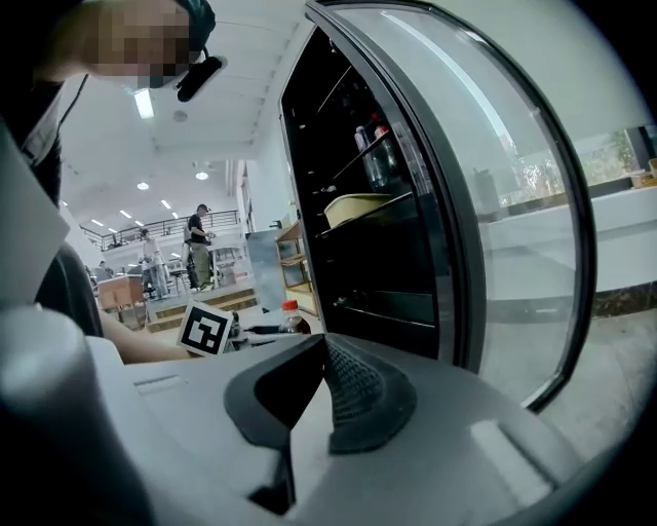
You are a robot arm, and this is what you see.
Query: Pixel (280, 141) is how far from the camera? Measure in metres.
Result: Roughly 1.668 metres from the viewpoint.
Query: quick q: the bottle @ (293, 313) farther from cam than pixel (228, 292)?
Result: No
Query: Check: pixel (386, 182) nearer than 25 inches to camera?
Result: Yes
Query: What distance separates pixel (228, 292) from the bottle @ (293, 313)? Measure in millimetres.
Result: Close to 2168 millimetres.
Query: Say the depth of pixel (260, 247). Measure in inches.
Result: About 56.2 inches from the camera.
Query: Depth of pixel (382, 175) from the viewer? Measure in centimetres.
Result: Maybe 43.6 centimetres.
